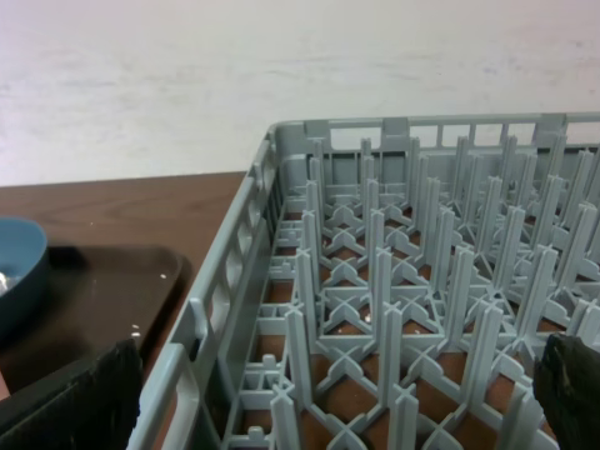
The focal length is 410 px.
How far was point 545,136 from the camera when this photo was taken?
1.511 feet

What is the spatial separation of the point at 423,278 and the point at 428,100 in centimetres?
30.7

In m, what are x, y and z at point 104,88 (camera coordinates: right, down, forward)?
(-0.259, -0.183, 0.560)

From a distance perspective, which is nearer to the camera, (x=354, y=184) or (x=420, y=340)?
(x=420, y=340)

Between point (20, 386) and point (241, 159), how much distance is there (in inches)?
15.31

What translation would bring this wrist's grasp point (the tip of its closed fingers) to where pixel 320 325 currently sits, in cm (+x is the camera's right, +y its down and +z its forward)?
(0.9, 4.3, 21.7)

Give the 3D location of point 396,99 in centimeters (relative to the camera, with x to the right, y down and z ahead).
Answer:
(13.8, -17.8, 56.4)

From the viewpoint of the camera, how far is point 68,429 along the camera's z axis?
0.238 ft

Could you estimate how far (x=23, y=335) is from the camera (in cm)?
35.2

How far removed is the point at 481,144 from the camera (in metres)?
0.485

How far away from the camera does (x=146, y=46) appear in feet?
1.751

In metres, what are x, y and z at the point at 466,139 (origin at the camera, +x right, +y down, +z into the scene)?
(0.191, -0.098, 0.449)

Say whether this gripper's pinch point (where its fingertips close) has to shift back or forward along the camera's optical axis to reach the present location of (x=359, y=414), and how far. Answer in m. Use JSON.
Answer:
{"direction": "forward", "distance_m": 0.163}

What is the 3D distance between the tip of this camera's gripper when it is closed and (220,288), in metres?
0.179

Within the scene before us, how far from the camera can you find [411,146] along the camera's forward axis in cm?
44.7

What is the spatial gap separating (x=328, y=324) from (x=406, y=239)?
131 mm

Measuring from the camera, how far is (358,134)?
0.507m

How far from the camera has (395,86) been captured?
557 mm

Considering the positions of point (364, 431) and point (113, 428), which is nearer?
point (113, 428)

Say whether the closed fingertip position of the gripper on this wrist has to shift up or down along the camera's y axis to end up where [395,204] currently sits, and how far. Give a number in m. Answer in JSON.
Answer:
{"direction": "up", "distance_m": 0.059}

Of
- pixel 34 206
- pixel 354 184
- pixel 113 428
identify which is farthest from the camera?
pixel 34 206

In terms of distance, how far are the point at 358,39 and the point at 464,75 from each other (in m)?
0.158

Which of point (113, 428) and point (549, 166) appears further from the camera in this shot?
point (549, 166)

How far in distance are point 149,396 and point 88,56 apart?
1.685 ft

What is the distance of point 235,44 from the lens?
1.746ft

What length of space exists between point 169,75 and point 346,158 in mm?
262

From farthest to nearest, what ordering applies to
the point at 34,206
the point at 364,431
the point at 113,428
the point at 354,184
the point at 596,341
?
the point at 34,206
the point at 354,184
the point at 596,341
the point at 364,431
the point at 113,428
